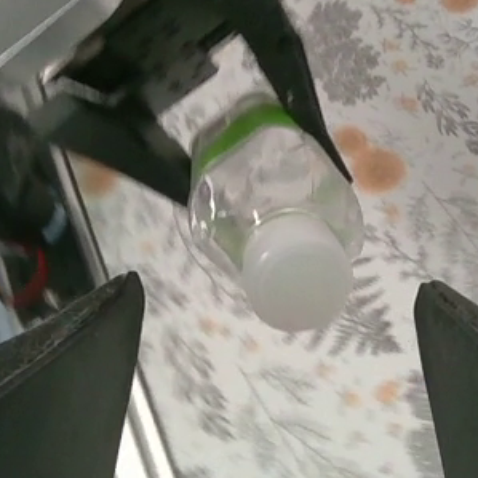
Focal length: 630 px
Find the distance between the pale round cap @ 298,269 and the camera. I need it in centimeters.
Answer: The camera is 18.5 centimeters from the pale round cap @ 298,269.
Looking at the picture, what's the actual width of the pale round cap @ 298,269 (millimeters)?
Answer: Somewhere near 32 millimeters.
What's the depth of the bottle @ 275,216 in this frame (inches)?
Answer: I'd say 8.1 inches.
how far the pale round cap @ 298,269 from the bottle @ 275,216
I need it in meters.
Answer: Somewhere around 0.026 meters.
